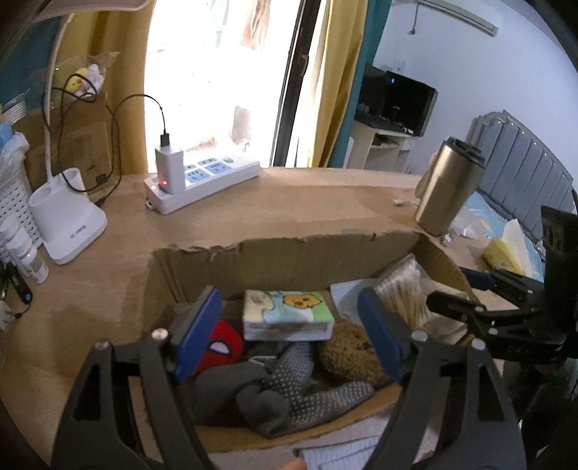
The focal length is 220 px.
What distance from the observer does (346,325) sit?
0.163 m

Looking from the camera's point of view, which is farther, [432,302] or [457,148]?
[457,148]

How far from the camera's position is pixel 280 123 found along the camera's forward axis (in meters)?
1.109

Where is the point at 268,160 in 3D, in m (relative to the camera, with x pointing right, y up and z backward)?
(-0.116, 0.458, -1.336)

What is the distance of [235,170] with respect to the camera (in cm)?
33.2

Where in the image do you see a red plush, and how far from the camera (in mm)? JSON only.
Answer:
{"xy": [220, 345], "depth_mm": 128}

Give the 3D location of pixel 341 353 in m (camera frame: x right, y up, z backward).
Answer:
(0.038, -0.084, -0.138)

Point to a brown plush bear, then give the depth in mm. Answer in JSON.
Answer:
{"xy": [352, 353], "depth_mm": 137}

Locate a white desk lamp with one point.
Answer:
(68, 224)

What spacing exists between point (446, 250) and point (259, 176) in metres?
0.355

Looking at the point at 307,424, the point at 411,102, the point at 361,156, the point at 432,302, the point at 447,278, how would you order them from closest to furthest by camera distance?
the point at 307,424 → the point at 432,302 → the point at 447,278 → the point at 361,156 → the point at 411,102

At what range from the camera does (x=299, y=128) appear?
1167 mm

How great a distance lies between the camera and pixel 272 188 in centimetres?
35.9

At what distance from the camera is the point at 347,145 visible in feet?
3.581

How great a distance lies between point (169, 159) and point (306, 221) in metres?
0.196

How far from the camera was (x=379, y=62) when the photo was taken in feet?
4.454

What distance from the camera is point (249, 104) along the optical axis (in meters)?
1.433

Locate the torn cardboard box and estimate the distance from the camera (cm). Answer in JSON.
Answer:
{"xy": [289, 256], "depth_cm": 16.9}

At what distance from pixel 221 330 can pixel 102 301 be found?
0.140 meters

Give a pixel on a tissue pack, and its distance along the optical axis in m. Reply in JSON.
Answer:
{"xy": [287, 314], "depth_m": 0.146}

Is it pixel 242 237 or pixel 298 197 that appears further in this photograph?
pixel 298 197

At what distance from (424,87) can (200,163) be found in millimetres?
1791
